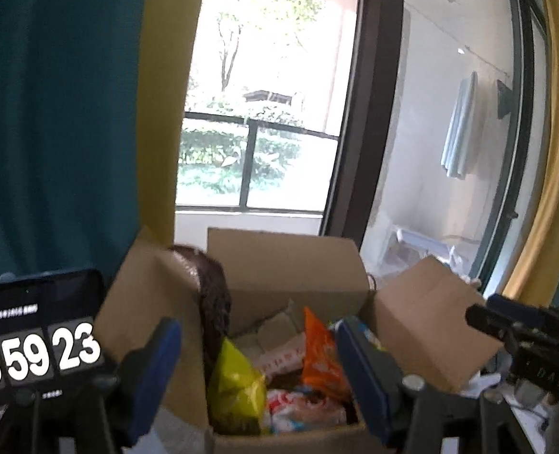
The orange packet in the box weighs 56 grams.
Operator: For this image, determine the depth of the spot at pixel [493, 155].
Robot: Estimated at 138.3 cm.
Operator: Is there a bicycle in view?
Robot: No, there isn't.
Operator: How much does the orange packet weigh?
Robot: 56 grams
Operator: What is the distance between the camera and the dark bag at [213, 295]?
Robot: It's about 30.4 cm away.
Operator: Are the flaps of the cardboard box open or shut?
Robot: The flaps of the cardboard box are open.
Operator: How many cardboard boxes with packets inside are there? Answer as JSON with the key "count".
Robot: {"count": 1}
